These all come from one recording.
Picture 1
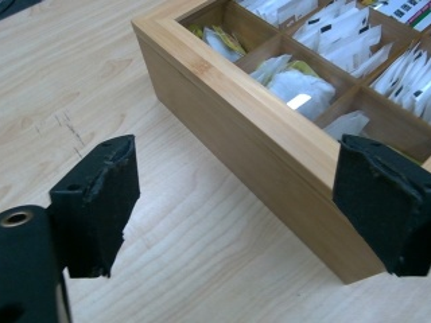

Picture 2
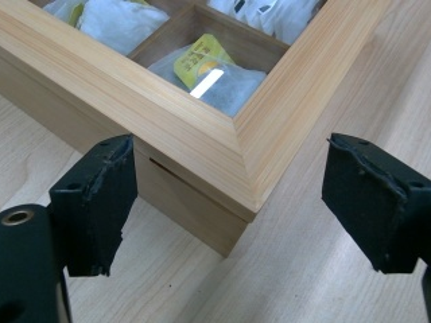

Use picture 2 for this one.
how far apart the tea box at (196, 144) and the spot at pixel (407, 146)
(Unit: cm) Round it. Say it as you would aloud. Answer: Seventeen centimetres
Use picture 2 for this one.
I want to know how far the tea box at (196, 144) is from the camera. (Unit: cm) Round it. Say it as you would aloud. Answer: Ten centimetres
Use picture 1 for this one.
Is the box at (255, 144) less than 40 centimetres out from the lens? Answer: Yep
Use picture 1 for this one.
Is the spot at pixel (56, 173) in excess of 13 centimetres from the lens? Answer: Yep
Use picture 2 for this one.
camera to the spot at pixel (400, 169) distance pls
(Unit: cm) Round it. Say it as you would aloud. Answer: Eight centimetres
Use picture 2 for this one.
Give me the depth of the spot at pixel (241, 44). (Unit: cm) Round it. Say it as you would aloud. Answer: Fourteen centimetres
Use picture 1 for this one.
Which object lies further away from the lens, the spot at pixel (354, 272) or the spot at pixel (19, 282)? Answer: The spot at pixel (354, 272)
